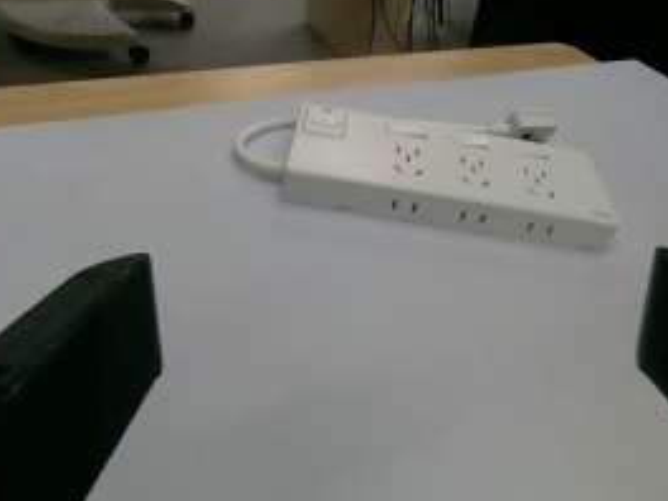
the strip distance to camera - 35 cm
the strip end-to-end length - 25 cm
